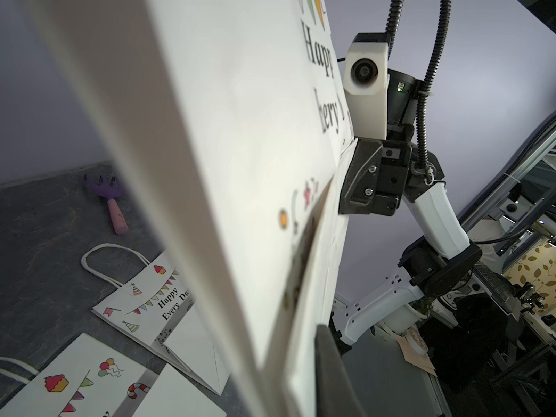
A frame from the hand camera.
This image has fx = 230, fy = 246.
The paper at pixel (x=92, y=383) - up or down from the gripper's centerline in the wrist image?
down
Does reaching the paper at pixel (x=92, y=383) mean moving the hand left or right?
left
Along the gripper's pointing direction, how far is the fingertip plane from the paper at pixel (x=92, y=383), in mm?
approx. 136 mm
